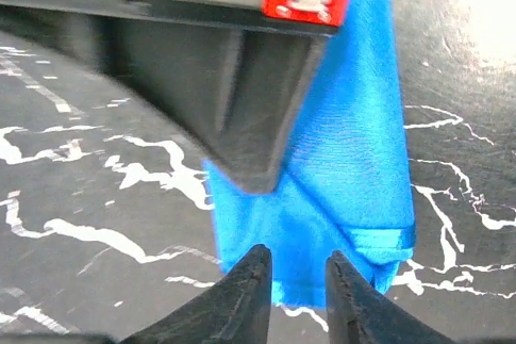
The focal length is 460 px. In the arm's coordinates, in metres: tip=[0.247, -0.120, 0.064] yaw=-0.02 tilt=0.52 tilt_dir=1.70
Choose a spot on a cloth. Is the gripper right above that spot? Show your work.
Cloth: pixel (338, 206)
Spot straight below the gripper: (305, 210)
Offset right in the image ≈ 0.013 m
Offset up in the image ≈ 0.001 m
Image right, in the arm's axes = (cos(yaw), sin(yaw)) = (cos(-0.02), sin(-0.02)) = (1.000, -0.020)
Image up, in the arm's axes = (-sin(yaw), cos(yaw)) = (0.020, 1.000)
Move = offset right · image right + offset up · image up = 0.013 · (1.000, -0.020) + 0.001 · (0.020, 1.000) = (0.013, 0.001) m
Goal = tip + move = (0.247, -0.120) + (0.013, 0.001) = (0.260, -0.119) m
Distance to move = √(0.013² + 0.001²) = 0.013 m
Lined up (within 0.02 m)? 0.013 < 0.02, so yes
